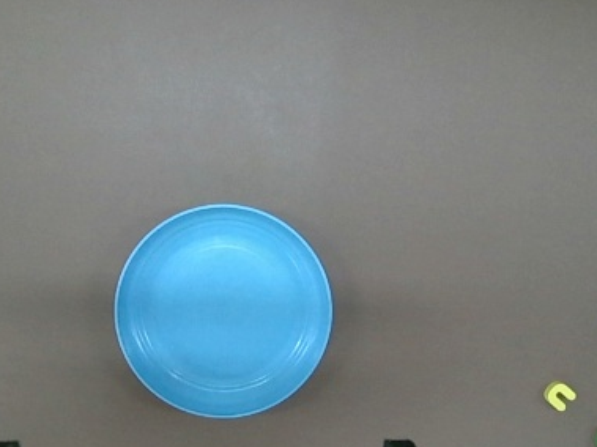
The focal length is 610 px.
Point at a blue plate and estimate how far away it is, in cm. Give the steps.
Pixel: (222, 295)
Edge pixels: (115, 311), (331, 311)
Size in pixels = 331 - 115 = 216 px
Actual size ~ 19.7 cm
Depth = focal length * actual size / size in pixels = 610 * 19.7 / 216 = 55.6 cm
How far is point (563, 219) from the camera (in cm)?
57.8
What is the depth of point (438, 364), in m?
0.586
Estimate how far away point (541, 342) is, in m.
0.586
